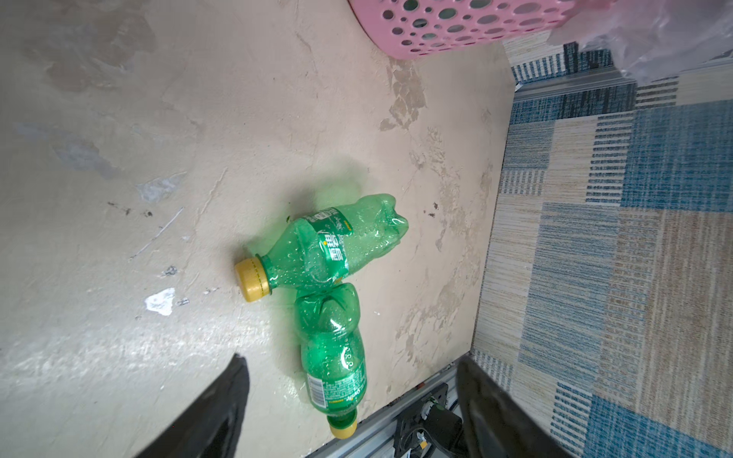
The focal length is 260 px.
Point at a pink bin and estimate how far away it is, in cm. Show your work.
Location: (410, 27)
Endpoints: (364, 29), (546, 29)
Apparent size = 546 - 364 = 182 px
True size ≈ 16.0 cm
Depth = focal length × true size / apparent size = 260 × 16.0 / 182 = 22.9 cm
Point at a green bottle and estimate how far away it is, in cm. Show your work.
Location: (332, 241)
Endpoints: (242, 291), (394, 209)
Apparent size = √((394 - 242)² + (291 - 209)²) = 173 px
True size ≈ 14.9 cm
Depth = focal length × true size / apparent size = 260 × 14.9 / 173 = 22.4 cm
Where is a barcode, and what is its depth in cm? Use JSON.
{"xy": [314, 382], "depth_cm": 22.9}
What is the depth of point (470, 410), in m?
0.08
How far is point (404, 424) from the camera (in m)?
0.44
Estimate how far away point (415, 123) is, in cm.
36.7
